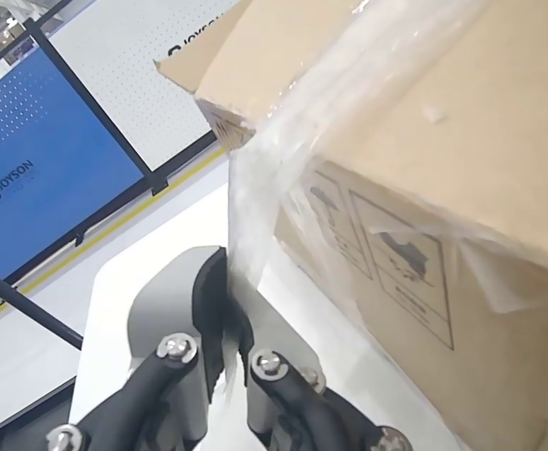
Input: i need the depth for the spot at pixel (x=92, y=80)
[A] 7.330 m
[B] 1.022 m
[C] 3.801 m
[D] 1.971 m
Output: D
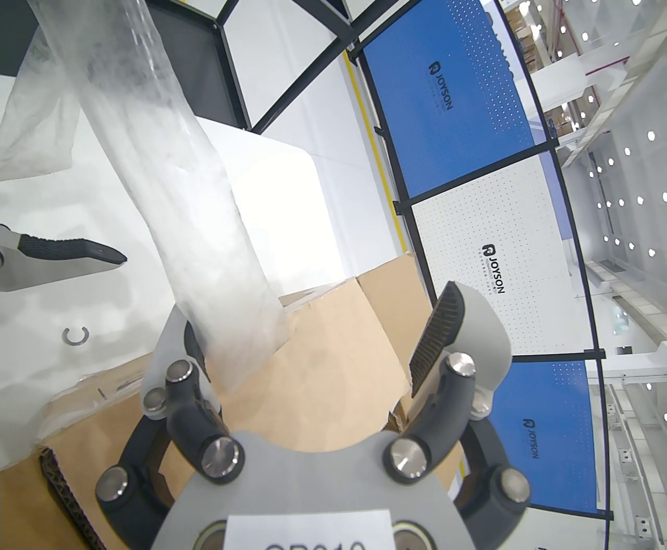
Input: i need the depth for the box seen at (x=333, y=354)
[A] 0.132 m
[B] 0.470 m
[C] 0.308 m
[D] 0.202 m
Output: D
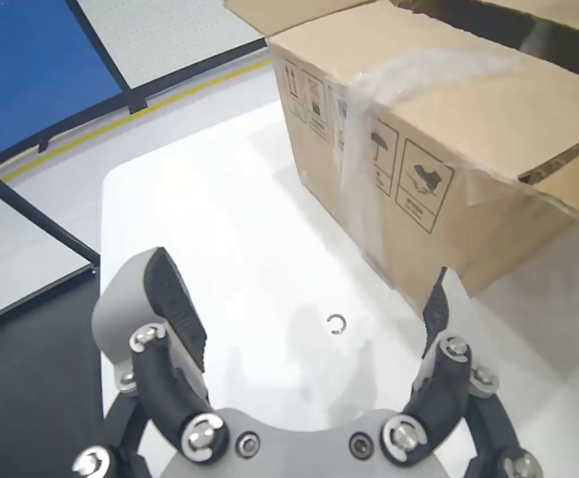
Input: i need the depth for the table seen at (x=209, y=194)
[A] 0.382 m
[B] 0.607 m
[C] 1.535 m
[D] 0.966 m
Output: A
